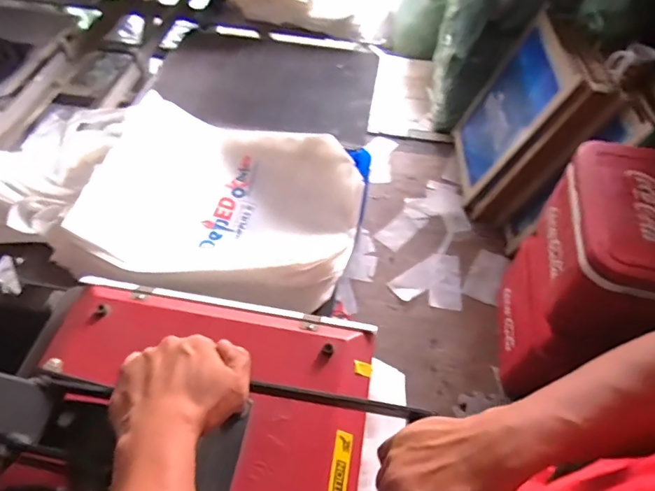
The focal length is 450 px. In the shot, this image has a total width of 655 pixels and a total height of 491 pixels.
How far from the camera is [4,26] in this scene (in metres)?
1.36

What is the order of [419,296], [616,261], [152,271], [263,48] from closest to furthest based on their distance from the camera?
[152,271] < [616,261] < [263,48] < [419,296]

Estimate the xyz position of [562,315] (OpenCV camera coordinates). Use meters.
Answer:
(0.606, 0.181, 1.169)

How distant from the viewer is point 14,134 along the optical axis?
108.8 cm

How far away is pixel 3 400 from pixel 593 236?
110.3 cm

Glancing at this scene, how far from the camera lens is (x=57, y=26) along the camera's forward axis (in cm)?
142.3

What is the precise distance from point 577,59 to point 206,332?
1.80m

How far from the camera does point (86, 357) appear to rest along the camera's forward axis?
1.714 feet

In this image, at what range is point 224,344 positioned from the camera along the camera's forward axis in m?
0.44

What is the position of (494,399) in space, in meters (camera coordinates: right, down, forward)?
(0.546, 0.503, 1.486)

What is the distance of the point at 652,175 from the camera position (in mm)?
1163

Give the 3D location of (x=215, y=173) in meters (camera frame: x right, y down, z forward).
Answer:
(-0.205, -0.131, 0.828)

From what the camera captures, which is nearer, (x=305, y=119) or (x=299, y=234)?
(x=299, y=234)

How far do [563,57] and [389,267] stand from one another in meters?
1.02

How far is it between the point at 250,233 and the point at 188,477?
1.614 feet

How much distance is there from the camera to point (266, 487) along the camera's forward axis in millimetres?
452

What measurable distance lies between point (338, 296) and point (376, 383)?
1.13 m

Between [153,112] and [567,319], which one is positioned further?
[567,319]

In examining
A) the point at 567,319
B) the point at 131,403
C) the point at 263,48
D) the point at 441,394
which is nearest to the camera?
the point at 131,403

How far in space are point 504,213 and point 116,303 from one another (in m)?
1.71

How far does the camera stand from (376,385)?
0.56 m

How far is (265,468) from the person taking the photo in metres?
0.46
